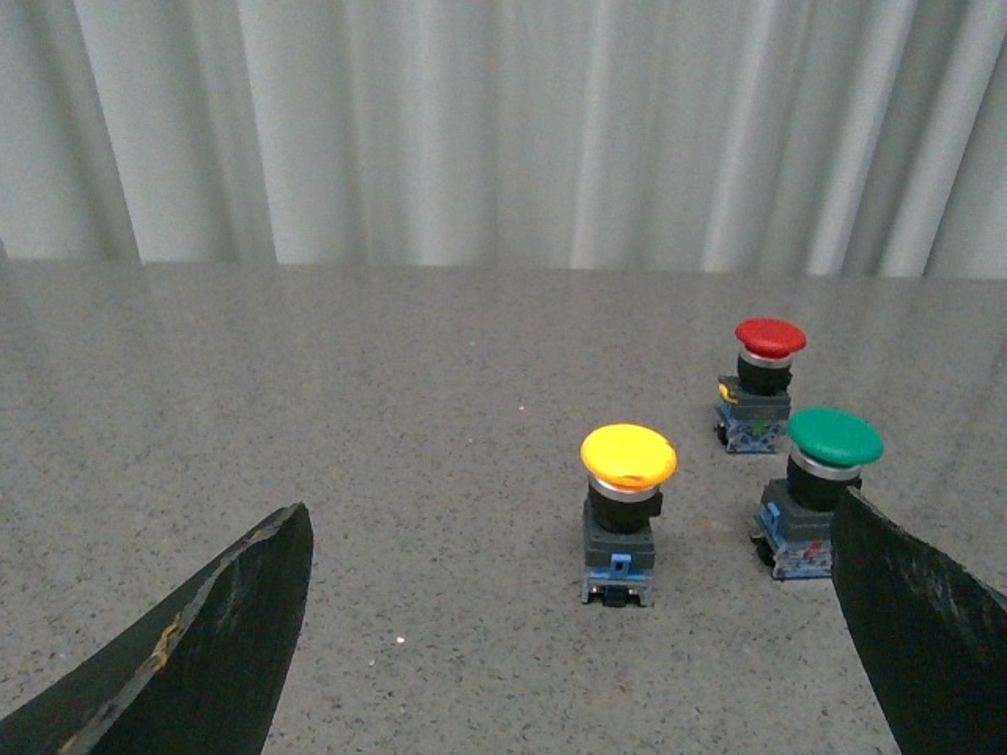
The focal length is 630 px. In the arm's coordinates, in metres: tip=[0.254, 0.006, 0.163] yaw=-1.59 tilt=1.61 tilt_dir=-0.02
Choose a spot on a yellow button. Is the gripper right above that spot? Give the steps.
Yellow button: at (628, 507)
Where the gripper would land: below the image
Gap right in the image ≈ 0.044 m
Gap up in the image ≈ 0.119 m
Image right, in the arm's axes = (cos(yaw), sin(yaw)) = (cos(-1.59), sin(-1.59)) = (-0.019, -1.000)
Image up, in the arm's axes = (-sin(yaw), cos(yaw)) = (1.000, -0.019)
Move = gap right × image right + gap up × image up = 0.044 × (-0.019, -1.000) + 0.119 × (1.000, -0.019) = (0.118, -0.046) m
New position = tip + move = (0.254, 0.006) + (0.118, -0.046) = (0.372, -0.040) m
Distance to move = √(0.118² + (-0.046)²) = 0.127 m
Lined up (within 0.02 m)? 0.127 ≥ 0.02, so no
